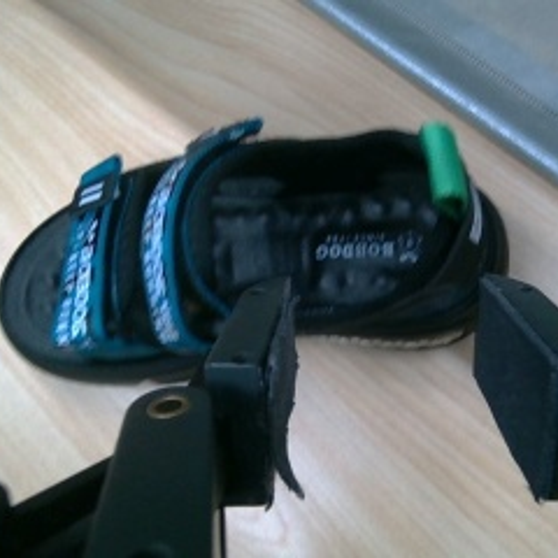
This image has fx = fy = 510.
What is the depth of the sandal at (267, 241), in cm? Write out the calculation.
True size ~ 18.4 cm
Opposite edges: (3, 276), (496, 212)
Size in pixels = sqrt((496 - 3)**2 + (276 - 212)**2) = 497 px
Distance from the camera = focal length * true size / size in pixels = 510 * 18.4 / 497 = 18.9 cm
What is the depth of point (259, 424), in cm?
7.1
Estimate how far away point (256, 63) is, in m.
0.241
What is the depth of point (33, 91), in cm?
24.7
